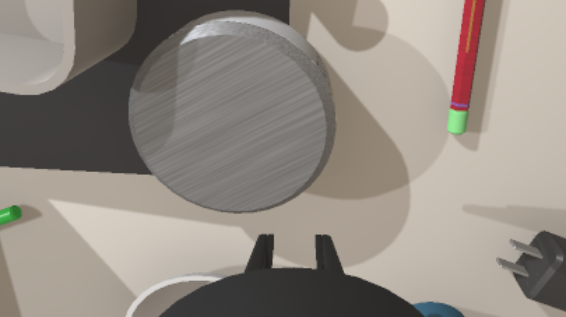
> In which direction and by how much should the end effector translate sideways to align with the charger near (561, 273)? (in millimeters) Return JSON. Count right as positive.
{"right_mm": 129}
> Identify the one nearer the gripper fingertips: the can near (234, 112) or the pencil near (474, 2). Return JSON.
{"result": "can"}
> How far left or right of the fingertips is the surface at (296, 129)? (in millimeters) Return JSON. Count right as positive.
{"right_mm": 1}
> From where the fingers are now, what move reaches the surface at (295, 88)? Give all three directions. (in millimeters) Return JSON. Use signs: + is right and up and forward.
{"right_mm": 0, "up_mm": 56, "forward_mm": 18}
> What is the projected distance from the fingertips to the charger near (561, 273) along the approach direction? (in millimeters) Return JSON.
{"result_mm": 31}
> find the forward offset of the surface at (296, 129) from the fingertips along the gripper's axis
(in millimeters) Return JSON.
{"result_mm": 19}
